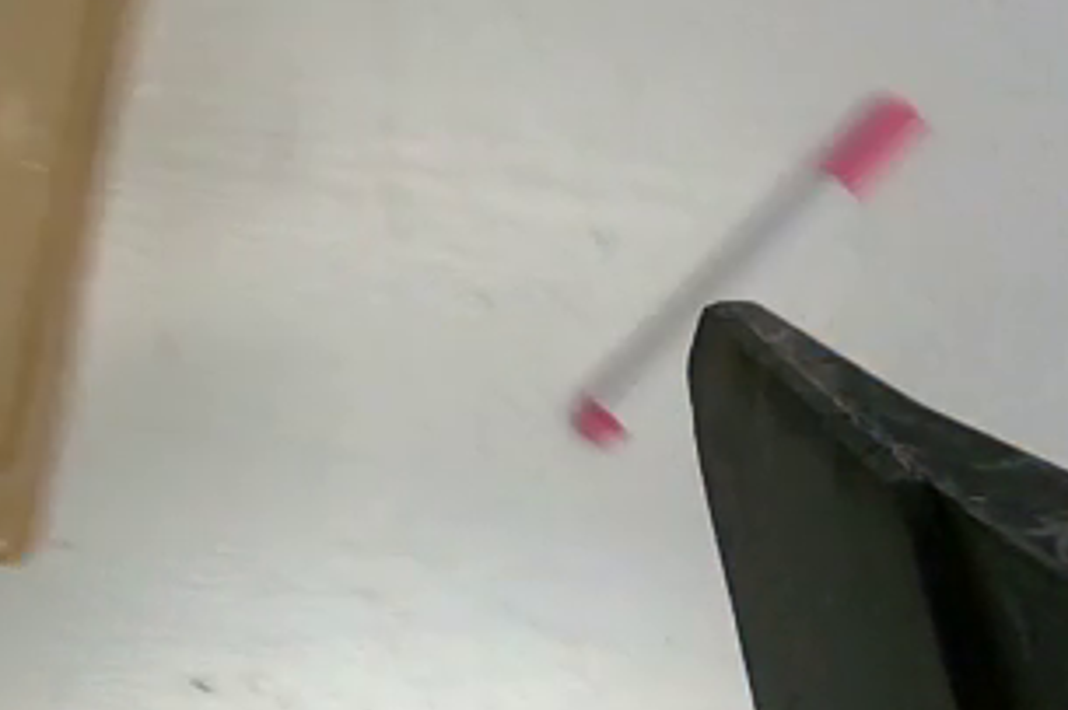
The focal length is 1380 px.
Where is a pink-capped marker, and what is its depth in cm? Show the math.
Location: (887, 127)
Endpoints: (576, 432), (908, 106)
Apparent size = √((908 - 576)² + (432 - 106)²) = 465 px
Actual size ≈ 12.7 cm
Depth = focal length · actual size / apparent size = 1380 · 12.7 / 465 = 37.7 cm
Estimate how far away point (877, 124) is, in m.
0.369
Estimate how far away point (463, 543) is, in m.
0.342
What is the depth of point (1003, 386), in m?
0.373
